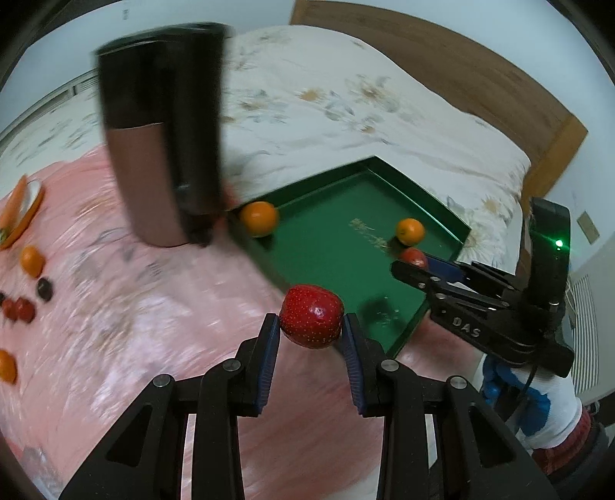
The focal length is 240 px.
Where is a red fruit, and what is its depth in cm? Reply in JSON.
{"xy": [312, 311], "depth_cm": 11.2}
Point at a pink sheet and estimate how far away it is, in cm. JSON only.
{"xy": [133, 311], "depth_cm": 17.9}
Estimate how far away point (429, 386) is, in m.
0.07
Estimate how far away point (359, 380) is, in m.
0.07
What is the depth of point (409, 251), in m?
0.21
